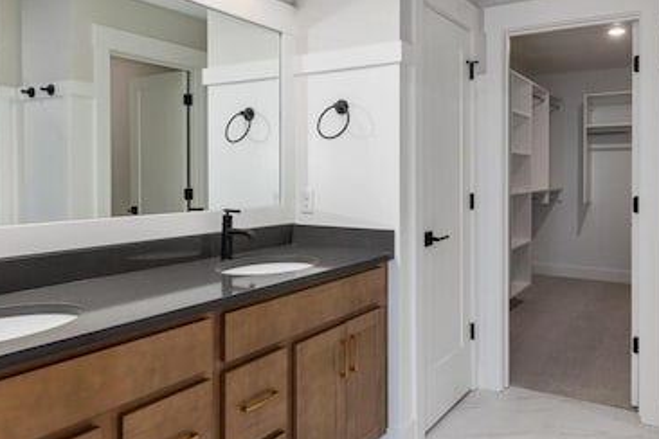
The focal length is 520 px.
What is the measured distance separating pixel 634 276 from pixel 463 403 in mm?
1151

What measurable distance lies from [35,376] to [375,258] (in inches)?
51.4

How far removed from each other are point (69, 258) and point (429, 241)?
1.50 m

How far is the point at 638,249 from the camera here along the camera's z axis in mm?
2545

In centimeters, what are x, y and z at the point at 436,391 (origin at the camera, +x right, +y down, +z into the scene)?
(56, 87, 269)

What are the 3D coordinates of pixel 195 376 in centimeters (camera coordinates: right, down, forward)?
(-35, 41, 149)

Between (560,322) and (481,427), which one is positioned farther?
(560,322)

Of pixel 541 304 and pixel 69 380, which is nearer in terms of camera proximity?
pixel 69 380

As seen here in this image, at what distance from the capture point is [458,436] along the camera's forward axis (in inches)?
101

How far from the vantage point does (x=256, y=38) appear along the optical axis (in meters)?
2.42

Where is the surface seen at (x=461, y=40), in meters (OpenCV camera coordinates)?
(0.74, -1.00, 2.76)

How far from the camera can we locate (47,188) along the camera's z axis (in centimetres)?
178

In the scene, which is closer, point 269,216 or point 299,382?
point 299,382

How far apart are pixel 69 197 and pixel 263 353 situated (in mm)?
818

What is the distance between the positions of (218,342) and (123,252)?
593mm

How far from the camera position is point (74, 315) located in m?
1.46

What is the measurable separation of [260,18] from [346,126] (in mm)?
625

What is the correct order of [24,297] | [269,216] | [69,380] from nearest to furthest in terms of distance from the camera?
1. [69,380]
2. [24,297]
3. [269,216]

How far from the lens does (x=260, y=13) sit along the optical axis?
237 centimetres

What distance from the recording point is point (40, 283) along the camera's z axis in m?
1.71

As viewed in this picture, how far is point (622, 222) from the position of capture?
18.1 feet

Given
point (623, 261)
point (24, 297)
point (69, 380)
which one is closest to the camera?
point (69, 380)

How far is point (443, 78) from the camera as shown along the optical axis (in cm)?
261
